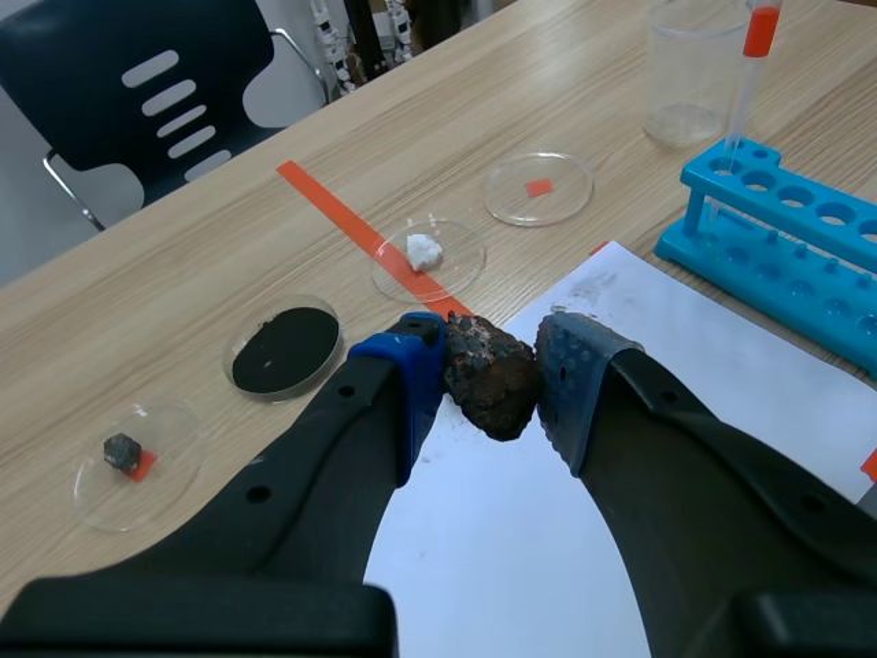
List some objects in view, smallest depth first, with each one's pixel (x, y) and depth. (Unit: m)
1. test tube: [762, 33]; 0.267 m
2. white paper sheet: [489, 549]; 0.286 m
3. blue test tube rack: [800, 251]; 0.348 m
4. clear petri dish: [107, 499]; 0.349 m
5. orange tape strip: [147, 459]; 0.362 m
6. clear petri dish: [282, 352]; 0.394 m
7. black powder: [292, 346]; 0.396 m
8. clear plastic beaker: [695, 62]; 0.408 m
9. orange tape strip: [422, 287]; 0.413 m
10. white chunk: [424, 254]; 0.418 m
11. clear petri dish: [465, 252]; 0.427 m
12. clear petri dish: [539, 188]; 0.458 m
13. orange tape strip: [541, 187]; 0.459 m
14. black chair: [155, 88]; 1.025 m

